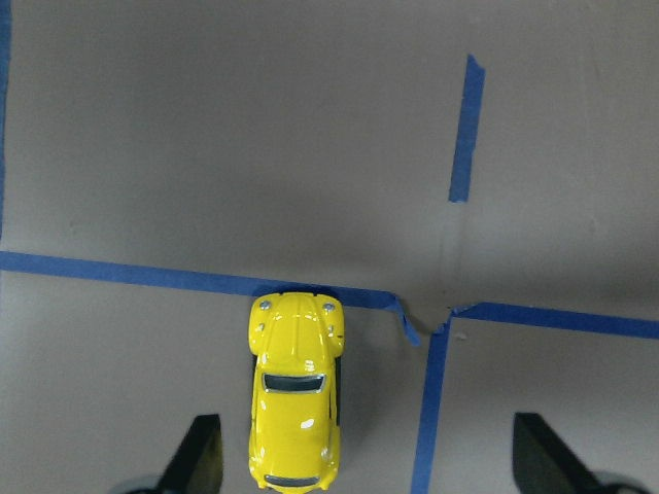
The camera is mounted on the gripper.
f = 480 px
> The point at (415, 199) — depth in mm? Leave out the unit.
249
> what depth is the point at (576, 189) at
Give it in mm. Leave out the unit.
250
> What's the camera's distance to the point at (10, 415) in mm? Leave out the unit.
259
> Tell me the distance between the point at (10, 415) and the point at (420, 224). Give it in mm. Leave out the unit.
245
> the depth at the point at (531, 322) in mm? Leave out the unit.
257
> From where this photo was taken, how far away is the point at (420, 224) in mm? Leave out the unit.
251
